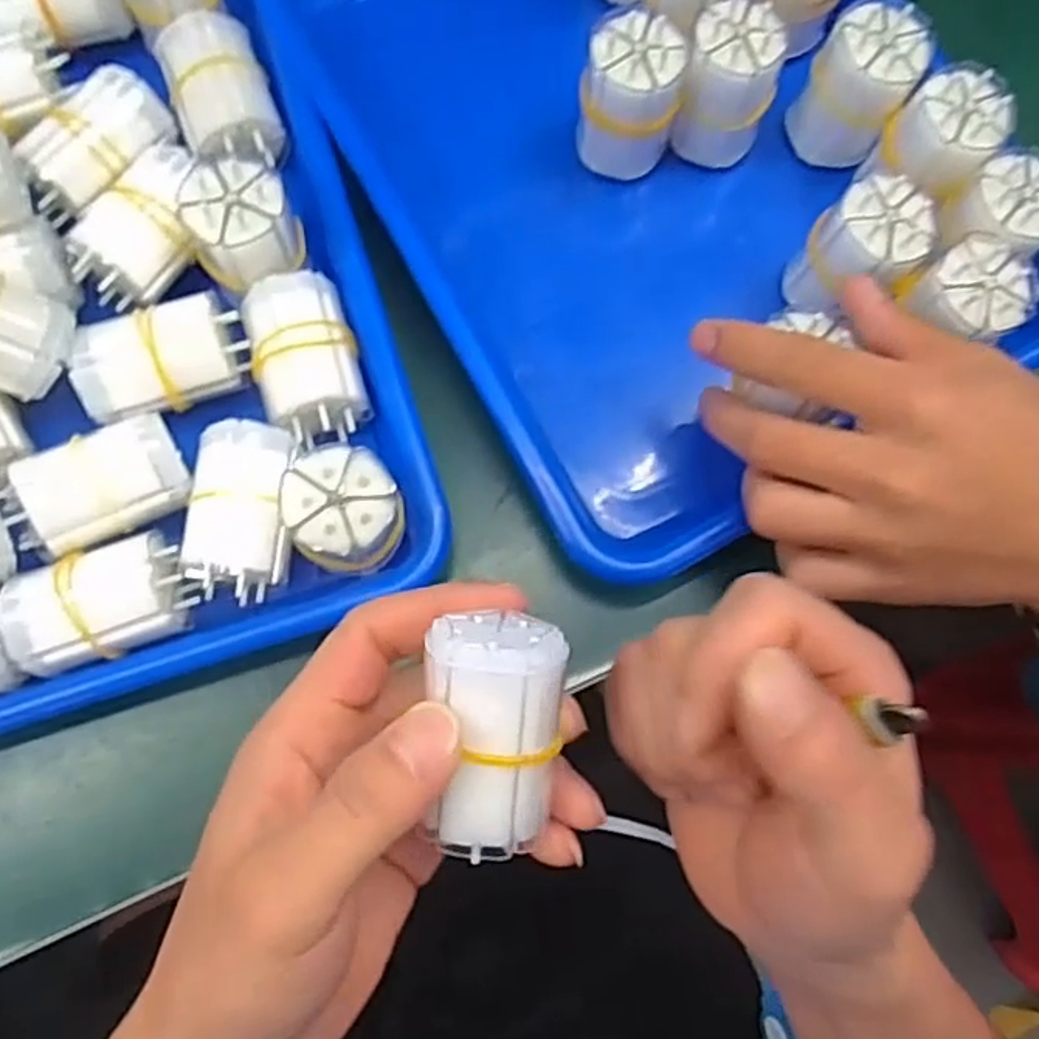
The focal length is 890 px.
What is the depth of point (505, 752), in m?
0.228
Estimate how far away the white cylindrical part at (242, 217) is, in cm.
33.9
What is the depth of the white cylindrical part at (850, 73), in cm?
37.4
